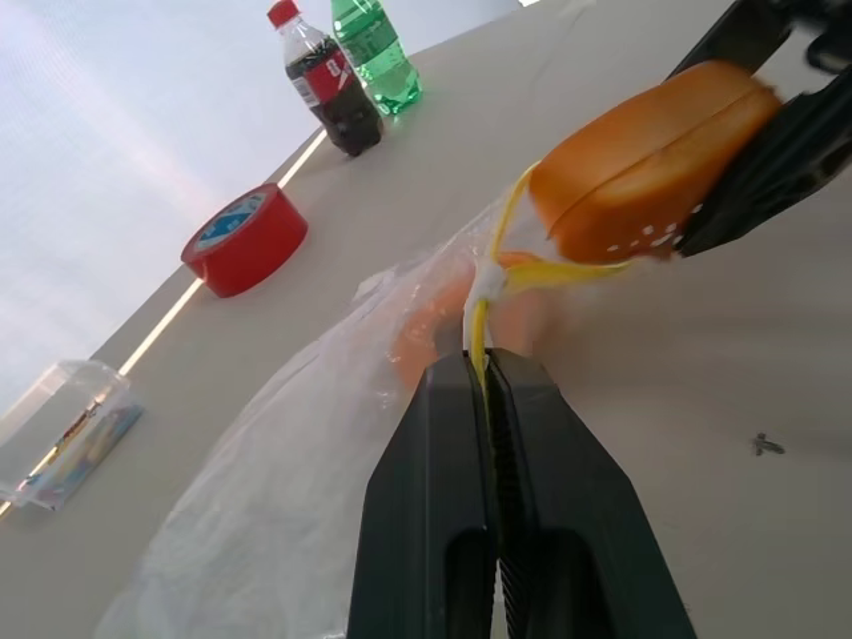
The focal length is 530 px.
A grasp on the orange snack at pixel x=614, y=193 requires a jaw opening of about 3.6 cm.
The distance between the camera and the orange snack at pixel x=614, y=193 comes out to 14.0 cm.
